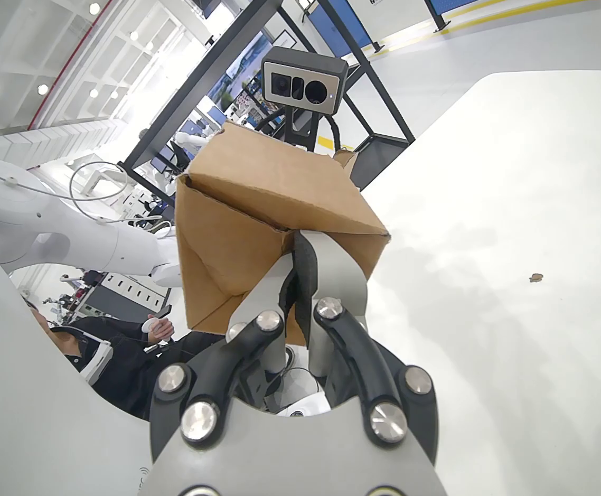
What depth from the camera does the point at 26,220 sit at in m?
0.30

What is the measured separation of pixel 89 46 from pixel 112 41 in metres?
0.36

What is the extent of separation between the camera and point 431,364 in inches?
12.24

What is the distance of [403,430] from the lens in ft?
0.18

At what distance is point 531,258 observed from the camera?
0.965ft

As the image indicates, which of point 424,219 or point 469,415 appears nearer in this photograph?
point 469,415

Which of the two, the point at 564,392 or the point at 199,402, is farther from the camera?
the point at 564,392

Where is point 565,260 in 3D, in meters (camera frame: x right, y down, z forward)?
(0.293, 0.016, 0.267)

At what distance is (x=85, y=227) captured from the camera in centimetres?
36.4

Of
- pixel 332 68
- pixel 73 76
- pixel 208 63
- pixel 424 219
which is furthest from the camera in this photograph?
pixel 73 76

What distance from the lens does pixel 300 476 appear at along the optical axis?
0.165 feet

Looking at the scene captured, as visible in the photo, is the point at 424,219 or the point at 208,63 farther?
the point at 208,63

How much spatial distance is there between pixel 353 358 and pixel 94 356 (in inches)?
40.91

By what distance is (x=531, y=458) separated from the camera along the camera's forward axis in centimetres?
20.8

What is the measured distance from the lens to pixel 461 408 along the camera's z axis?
0.27 metres

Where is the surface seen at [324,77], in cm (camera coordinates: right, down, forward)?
(1.7, -13.1, 19.2)

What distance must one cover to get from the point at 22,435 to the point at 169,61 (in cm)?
571.0

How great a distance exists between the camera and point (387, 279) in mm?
425

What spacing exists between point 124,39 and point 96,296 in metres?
4.42

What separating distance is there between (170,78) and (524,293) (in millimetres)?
5737

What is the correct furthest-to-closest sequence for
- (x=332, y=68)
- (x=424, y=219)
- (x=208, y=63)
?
1. (x=208, y=63)
2. (x=424, y=219)
3. (x=332, y=68)

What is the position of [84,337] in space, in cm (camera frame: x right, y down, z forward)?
(-69.9, 29.3, 81.9)

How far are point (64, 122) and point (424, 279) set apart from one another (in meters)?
6.08
